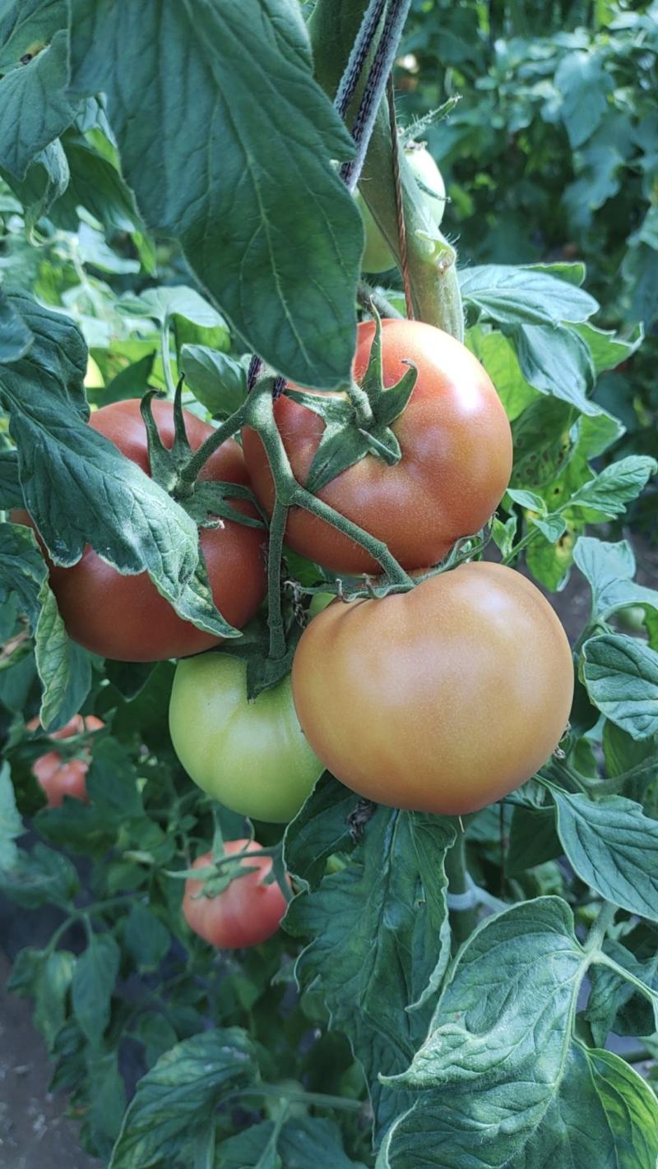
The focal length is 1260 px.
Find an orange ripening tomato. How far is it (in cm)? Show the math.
Location: (437, 690)
Edges: (299, 720), (571, 659)
Size in the image = sqrt((571 - 299)^2 + (720 - 659)^2) = 279 px
Physical size: about 8.0 cm
Depth = focal length * physical size / size in the image = 1260 * 8.0 / 279 = 36.1 cm
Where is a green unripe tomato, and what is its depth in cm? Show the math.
Location: (241, 739)
Edges: (180, 662), (297, 811)
Size in the image = sqrt((297 - 180)^2 + (811 - 662)^2) = 189 px
Physical size: about 6.5 cm
Depth = focal length * physical size / size in the image = 1260 * 6.5 / 189 = 43.3 cm
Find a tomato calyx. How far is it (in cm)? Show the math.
Location: (358, 418)
Edges: (311, 491), (407, 362)
Size in the image = sqrt((407 - 311)^2 + (491 - 362)^2) = 161 px
Physical size: about 4.7 cm
Depth = focal length * physical size / size in the image = 1260 * 4.7 / 161 = 36.8 cm
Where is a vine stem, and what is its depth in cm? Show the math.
Location: (303, 496)
Edges: (249, 398), (405, 587)
Size in the image = sqrt((405 - 249)^2 + (587 - 398)^2) = 245 px
Physical size: about 7.1 cm
Depth = focal length * physical size / size in the image = 1260 * 7.1 / 245 = 36.5 cm
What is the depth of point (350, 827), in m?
0.426
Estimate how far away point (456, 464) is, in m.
0.369
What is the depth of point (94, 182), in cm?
57.7
